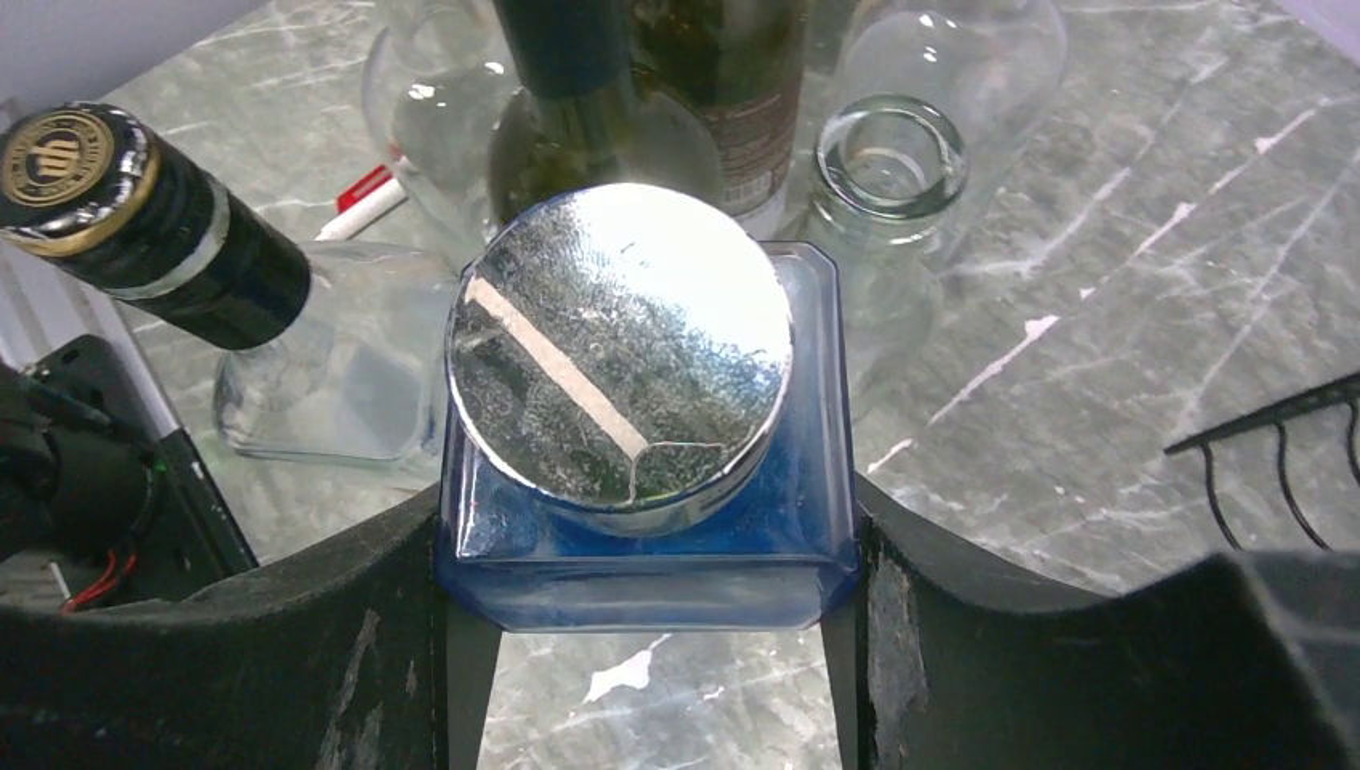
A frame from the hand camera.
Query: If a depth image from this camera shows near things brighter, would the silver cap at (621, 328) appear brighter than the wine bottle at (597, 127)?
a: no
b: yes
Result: b
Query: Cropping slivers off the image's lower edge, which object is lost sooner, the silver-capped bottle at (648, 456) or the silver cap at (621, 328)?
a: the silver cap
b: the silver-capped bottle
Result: b
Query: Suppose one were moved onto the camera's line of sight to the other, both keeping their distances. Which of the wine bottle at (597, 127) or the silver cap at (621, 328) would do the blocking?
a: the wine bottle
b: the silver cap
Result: b
